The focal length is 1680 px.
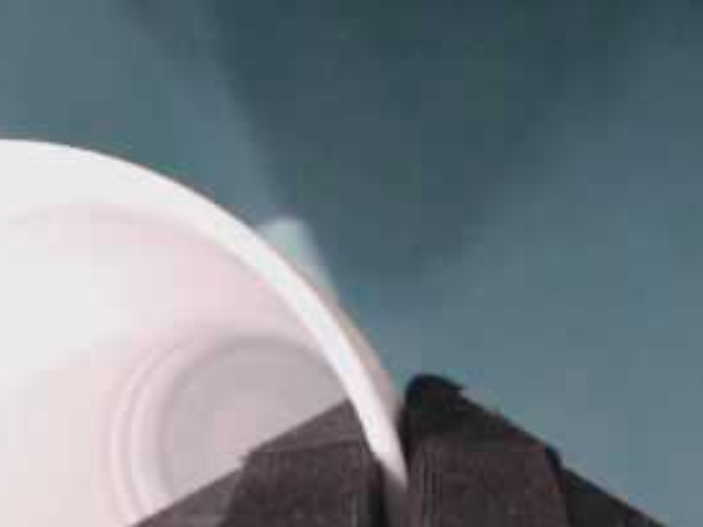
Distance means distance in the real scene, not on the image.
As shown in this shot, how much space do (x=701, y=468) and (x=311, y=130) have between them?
0.257 feet

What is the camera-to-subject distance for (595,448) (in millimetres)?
254

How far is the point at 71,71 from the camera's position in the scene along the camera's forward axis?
26.6 cm

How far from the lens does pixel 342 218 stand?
0.259m

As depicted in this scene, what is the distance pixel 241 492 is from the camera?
11.8 centimetres

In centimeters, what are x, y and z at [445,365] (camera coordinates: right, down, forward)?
(1.5, 1.6, 25.8)

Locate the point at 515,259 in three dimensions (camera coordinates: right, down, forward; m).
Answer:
(0.025, -0.001, 0.254)

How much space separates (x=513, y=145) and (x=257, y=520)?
0.479 feet

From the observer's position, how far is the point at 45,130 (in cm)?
26.8

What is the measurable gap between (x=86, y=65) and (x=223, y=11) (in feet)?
0.078

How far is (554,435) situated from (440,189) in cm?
4.1

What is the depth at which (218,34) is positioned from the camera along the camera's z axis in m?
0.259

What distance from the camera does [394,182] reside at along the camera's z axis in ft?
0.841

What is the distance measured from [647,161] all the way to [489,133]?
2.4cm

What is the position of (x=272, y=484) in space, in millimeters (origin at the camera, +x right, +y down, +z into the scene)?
(-6, 16, 119)

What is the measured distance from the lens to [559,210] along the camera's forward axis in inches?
9.88

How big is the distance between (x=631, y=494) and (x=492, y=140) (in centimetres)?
5.8

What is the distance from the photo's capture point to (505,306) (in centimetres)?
25.5
